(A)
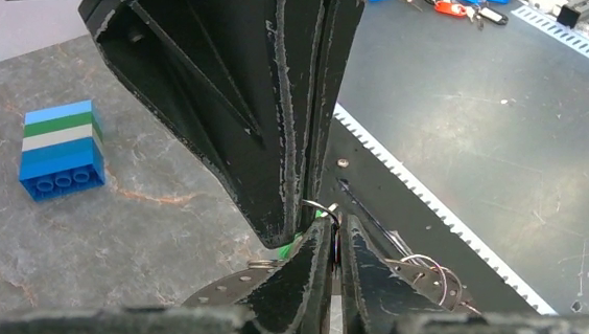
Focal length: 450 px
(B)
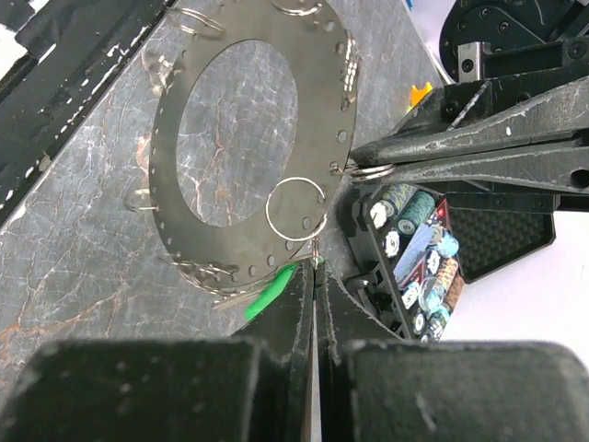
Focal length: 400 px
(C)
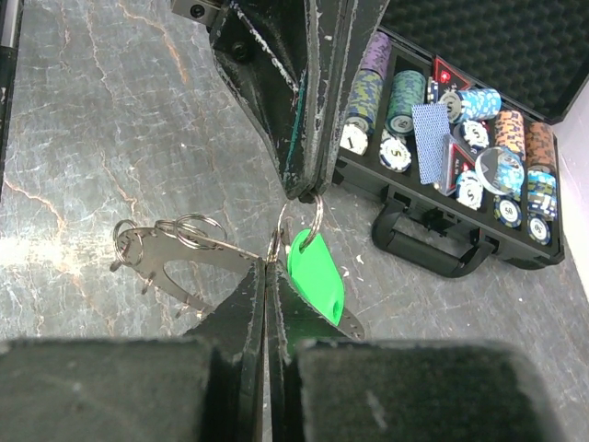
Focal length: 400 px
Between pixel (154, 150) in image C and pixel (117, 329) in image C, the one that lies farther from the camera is pixel (154, 150) in image C.
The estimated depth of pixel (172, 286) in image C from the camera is 0.36m.
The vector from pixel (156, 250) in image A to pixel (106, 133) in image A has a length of 0.17m.
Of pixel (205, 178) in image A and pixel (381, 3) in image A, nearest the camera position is pixel (205, 178) in image A.
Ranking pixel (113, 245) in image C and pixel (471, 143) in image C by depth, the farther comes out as pixel (471, 143) in image C.
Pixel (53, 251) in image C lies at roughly 0.33m from the camera.
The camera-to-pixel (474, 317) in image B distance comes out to 0.77m.
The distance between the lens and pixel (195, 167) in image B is 0.40m.
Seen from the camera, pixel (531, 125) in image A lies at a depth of 0.49m.
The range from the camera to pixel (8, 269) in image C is 0.31m.
